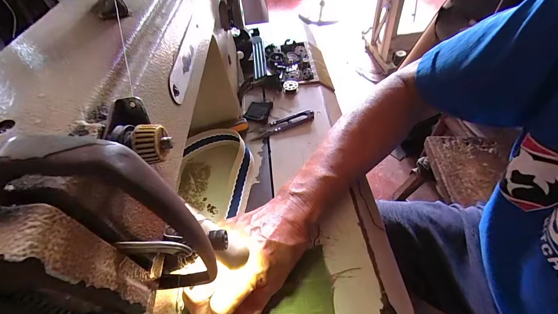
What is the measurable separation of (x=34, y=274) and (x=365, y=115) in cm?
30.9

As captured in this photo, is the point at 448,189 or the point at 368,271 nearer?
the point at 368,271

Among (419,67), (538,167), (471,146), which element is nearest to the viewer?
(538,167)

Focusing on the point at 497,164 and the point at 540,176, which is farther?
the point at 497,164

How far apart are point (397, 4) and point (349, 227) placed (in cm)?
175.3

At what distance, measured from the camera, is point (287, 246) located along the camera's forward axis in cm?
22.4

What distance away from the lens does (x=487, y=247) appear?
0.322 metres

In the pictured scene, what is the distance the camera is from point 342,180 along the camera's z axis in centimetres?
28.9

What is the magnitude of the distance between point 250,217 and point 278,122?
0.196m

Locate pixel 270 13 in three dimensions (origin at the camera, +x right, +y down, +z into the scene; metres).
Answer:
(-0.071, -1.183, 2.192)

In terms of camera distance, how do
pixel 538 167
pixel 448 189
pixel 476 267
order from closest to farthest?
pixel 538 167 < pixel 476 267 < pixel 448 189

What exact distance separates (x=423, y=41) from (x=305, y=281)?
1380 mm

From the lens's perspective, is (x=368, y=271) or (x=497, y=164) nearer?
(x=368, y=271)

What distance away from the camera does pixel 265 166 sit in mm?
357

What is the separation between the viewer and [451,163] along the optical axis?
698mm

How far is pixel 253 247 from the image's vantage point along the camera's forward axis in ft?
0.683

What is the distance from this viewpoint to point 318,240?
284 millimetres

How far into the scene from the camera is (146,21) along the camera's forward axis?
0.528ft

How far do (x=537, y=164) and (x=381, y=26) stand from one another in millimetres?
1921

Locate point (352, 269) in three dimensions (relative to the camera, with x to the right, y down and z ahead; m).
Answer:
(0.072, 0.110, 0.261)

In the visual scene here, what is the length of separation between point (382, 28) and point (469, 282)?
1.930 meters

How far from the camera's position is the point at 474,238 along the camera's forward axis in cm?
40.7

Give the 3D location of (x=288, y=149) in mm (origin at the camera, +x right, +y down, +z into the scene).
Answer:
(14, -10, 375)
